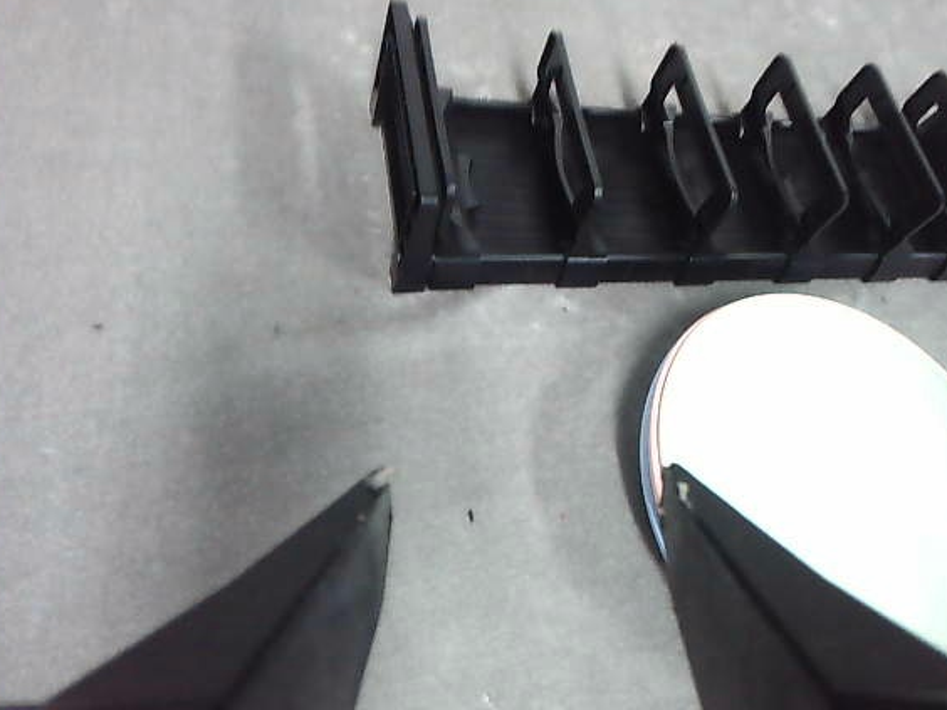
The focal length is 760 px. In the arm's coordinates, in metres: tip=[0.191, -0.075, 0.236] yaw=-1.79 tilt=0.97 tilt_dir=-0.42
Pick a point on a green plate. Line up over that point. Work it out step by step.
Green plate: pixel (852, 477)
Where the gripper would land: (376, 680)
Error right in the picture ≈ 0.233 m
Error up in the picture ≈ 0.102 m
Picture right, in the arm's axes = (cos(yaw), sin(yaw)) = (cos(-1.79), sin(-1.79)) = (-0.217, -0.976)
Picture up, in the arm's axes = (-sin(yaw), cos(yaw)) = (0.976, -0.217)
Move = error right * picture right + error up * picture up = 0.233 * (-0.217, -0.976) + 0.102 * (0.976, -0.217) = (0.049, -0.250) m
Target = tip + move = (0.191, -0.075) + (0.049, -0.250) = (0.240, -0.325) m
Length of the move = sqrt(0.049^2 + (-0.250)^2) = 0.255 m
Lined up to begin with (within 0.02 m)? 0.255 >= 0.02, so no
